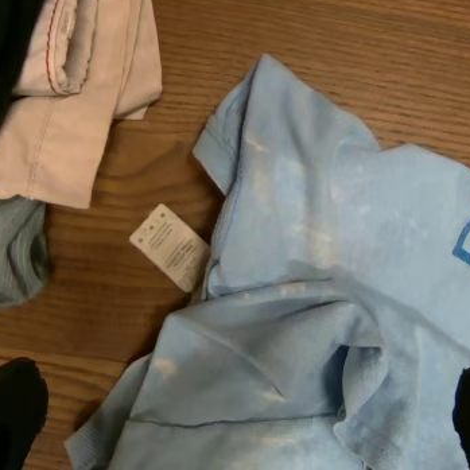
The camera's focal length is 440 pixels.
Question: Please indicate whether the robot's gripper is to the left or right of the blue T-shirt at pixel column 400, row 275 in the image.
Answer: left

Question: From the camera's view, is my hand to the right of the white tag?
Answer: yep

